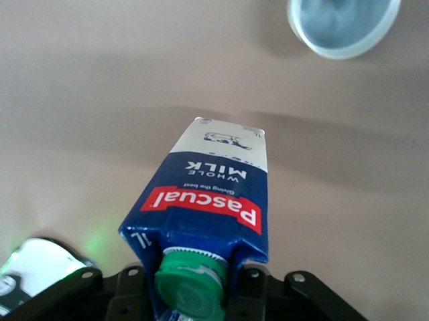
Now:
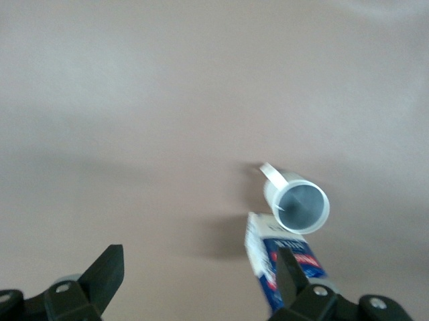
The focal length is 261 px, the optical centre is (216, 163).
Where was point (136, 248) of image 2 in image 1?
[129, 125]
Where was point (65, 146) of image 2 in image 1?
out of view
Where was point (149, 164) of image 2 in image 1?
[114, 0]
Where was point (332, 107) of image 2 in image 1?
out of view
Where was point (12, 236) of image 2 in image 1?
[0, 124]
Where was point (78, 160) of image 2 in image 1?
[26, 11]
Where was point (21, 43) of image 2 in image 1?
out of view
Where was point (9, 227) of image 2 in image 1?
out of view
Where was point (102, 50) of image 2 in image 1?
out of view
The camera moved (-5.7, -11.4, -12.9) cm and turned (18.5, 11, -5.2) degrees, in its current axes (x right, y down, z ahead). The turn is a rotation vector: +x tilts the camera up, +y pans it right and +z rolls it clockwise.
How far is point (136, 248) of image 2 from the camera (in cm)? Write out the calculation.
Same point in image 1: (129, 125)
Lens distortion: small
Without the rotation = (129, 125) rotated by (-18.5, -11, 5.2) degrees = (69, 200)
Disparity in x = 69 - 136 = -67 px
Pixels from centre = 69 - 216 = -147 px
Depth = (focal length * move right - pixels from centre * move ahead) / disparity = (261 * (-5.7) - (-147) * (-12.9)) / (-67) = (-1487.7 - 1896.3) / (-67) = -3384 / (-67) = 50.5 cm
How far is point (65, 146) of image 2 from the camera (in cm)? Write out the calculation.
Same point in image 1: out of view, so can't triangulate
Estimated depth: about 47.5 cm
